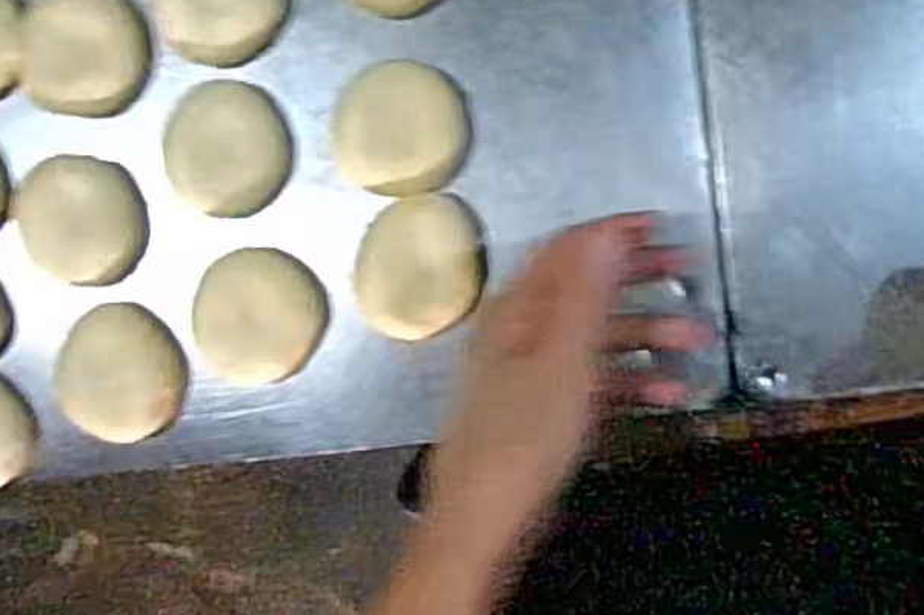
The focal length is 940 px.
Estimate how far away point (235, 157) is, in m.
0.432
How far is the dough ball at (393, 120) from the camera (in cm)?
43.2
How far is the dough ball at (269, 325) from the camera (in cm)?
46.0
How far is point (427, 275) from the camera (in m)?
0.434
